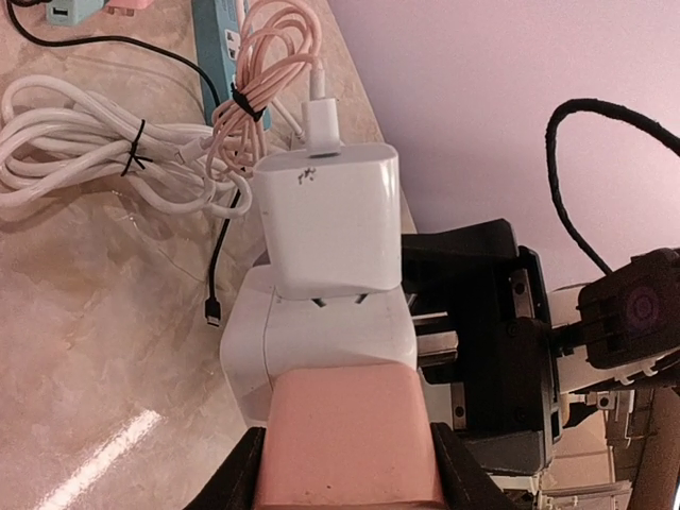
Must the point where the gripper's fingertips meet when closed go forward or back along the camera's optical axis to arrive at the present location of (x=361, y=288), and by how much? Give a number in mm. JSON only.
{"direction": "forward", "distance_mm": 19}

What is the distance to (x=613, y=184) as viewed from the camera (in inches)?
21.61

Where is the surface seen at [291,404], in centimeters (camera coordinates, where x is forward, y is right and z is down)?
(8.7, -1.2, 3.7)

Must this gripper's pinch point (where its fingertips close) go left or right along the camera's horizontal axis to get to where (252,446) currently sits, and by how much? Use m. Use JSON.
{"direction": "left", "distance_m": 0.022}

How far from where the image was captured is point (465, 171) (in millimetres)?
659

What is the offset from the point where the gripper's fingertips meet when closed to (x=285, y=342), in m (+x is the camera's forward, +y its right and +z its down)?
(0.007, -0.017, -0.027)

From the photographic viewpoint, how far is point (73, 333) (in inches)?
6.68

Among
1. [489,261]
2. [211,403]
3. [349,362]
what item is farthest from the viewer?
[211,403]

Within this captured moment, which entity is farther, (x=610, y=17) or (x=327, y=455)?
(x=610, y=17)

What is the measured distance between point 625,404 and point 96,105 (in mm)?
939

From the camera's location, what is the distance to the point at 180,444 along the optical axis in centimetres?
21.0

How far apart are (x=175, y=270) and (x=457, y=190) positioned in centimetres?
56.6

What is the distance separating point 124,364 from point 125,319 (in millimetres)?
28

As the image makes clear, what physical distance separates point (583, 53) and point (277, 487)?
0.721 meters

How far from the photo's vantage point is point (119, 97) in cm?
21.5

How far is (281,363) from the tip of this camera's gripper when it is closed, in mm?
28

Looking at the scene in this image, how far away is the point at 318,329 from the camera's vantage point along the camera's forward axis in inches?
4.06

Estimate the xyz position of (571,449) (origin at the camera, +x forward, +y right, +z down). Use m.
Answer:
(3.357, 2.649, 2.236)

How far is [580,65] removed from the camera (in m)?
0.498

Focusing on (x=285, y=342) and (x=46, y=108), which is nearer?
(x=285, y=342)

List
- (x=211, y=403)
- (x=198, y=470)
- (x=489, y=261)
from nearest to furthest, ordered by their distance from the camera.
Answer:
(x=489, y=261) → (x=198, y=470) → (x=211, y=403)

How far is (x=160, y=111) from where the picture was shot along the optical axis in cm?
24.7

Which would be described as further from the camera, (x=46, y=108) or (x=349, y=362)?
(x=46, y=108)

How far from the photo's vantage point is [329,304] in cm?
11.2

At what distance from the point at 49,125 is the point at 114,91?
0.065 m

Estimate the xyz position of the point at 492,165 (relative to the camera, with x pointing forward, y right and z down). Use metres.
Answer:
(0.633, 0.275, -0.164)

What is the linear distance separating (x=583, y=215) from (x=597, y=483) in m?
3.656
